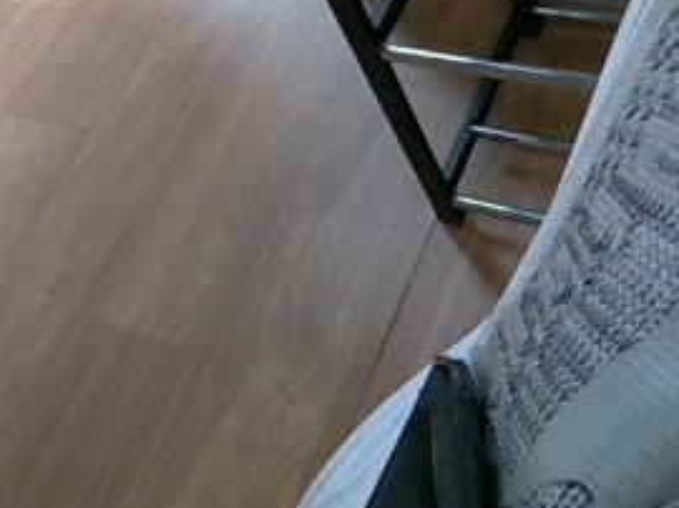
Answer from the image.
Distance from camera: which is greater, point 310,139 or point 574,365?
point 310,139

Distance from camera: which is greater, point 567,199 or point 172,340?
point 172,340

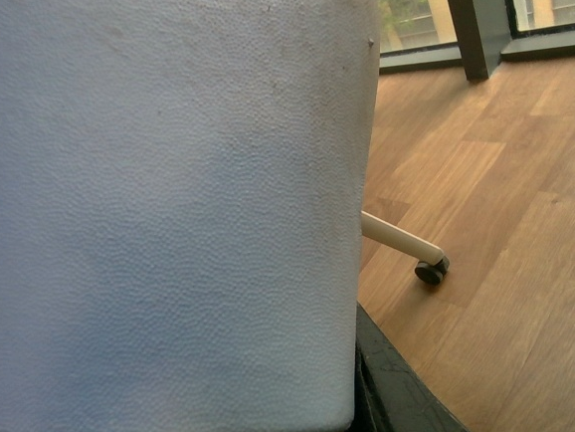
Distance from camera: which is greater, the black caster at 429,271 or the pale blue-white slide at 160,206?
the black caster

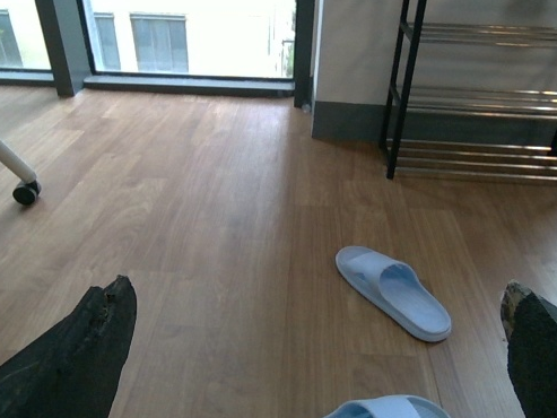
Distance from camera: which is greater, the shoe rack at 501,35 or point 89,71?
point 89,71

